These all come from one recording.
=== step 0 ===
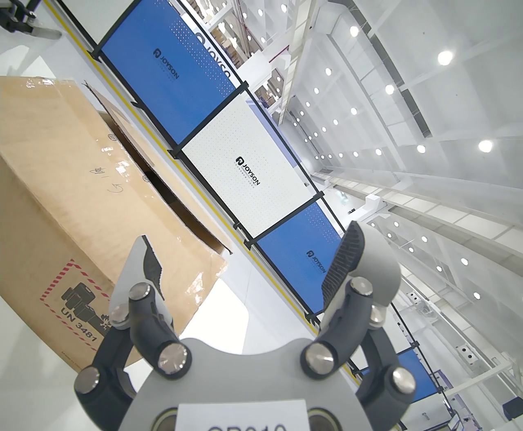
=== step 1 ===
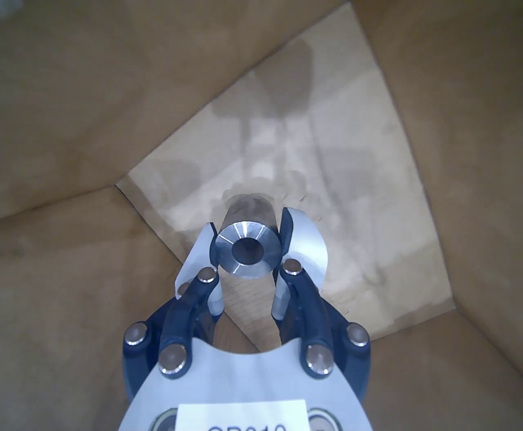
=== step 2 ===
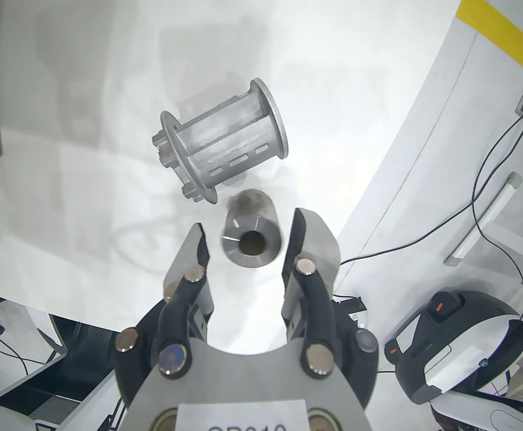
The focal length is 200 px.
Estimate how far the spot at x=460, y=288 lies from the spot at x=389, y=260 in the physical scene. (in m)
0.45
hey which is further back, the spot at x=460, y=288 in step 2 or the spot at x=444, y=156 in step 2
spot at x=460, y=288 in step 2
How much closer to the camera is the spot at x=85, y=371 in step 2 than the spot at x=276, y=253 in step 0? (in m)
2.09
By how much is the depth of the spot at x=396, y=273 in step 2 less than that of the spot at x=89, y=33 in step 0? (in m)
1.13
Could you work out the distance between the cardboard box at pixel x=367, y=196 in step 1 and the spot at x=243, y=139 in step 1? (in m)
0.11
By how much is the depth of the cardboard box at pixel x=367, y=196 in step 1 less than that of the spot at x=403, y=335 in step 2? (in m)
0.85
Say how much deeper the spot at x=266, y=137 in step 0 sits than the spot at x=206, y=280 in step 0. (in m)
1.97
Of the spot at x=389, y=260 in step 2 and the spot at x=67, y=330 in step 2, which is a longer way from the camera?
spot at x=389, y=260 in step 2
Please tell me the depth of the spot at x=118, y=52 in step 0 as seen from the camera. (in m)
2.06
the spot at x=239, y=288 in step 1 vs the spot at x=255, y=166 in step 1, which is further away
spot at x=239, y=288 in step 1
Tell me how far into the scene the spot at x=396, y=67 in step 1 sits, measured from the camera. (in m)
0.11
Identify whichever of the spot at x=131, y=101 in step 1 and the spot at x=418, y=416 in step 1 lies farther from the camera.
spot at x=418, y=416 in step 1
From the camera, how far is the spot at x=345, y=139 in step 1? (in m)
0.15
